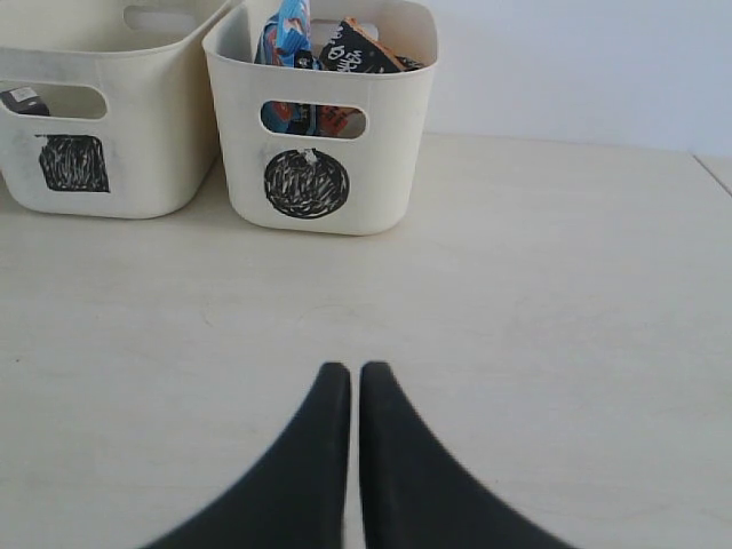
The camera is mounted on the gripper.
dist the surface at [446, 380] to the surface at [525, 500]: 8 cm
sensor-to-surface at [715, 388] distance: 36 cm
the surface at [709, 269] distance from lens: 47 cm
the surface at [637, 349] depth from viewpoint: 39 cm
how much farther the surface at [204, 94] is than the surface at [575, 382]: 16 cm
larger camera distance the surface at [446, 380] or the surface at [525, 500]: The surface at [446, 380]
